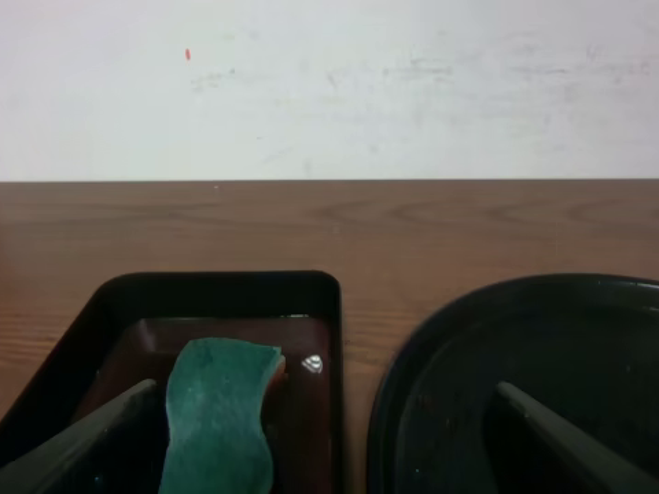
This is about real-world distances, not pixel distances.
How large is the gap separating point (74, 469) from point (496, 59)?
57.6 centimetres

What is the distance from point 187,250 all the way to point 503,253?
32.6 centimetres

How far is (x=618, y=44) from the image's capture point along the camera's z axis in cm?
51.3

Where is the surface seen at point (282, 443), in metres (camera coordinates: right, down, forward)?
(-0.029, 0.120, 0.271)

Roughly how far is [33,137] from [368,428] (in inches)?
23.48

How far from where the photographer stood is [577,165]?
59.1cm

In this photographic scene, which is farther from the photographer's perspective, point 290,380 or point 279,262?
point 279,262

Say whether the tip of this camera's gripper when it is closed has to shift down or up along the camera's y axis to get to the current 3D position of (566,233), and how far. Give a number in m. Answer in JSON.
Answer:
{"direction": "up", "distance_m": 0.048}

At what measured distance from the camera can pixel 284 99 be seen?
0.56 metres

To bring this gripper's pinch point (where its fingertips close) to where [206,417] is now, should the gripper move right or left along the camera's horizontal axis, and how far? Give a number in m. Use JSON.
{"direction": "left", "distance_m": 0.069}

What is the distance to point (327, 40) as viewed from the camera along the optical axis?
52.0cm

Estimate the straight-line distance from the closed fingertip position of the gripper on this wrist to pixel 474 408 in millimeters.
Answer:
226

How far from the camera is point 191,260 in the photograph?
454 millimetres

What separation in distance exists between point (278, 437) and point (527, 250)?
315 millimetres

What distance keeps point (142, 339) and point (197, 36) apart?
364 millimetres

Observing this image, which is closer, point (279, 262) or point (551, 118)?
point (279, 262)

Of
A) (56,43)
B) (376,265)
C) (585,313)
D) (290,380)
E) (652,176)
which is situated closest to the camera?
(290,380)

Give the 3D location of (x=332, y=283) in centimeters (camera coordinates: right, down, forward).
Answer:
(0.3, 2.8, 34.4)

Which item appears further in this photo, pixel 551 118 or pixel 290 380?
pixel 551 118

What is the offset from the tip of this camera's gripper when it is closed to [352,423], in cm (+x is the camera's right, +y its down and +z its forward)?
(1.6, 7.9, 19.0)

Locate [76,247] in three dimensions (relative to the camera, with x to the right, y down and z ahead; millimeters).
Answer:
(-277, 1, 482)

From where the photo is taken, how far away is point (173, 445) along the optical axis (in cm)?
24.2

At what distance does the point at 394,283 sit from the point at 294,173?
0.26 meters

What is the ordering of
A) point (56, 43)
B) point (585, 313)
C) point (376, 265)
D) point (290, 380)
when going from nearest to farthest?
point (290, 380) → point (585, 313) → point (376, 265) → point (56, 43)

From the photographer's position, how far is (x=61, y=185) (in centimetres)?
62.5

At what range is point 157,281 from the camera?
0.36 meters

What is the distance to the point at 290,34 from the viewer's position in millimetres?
518
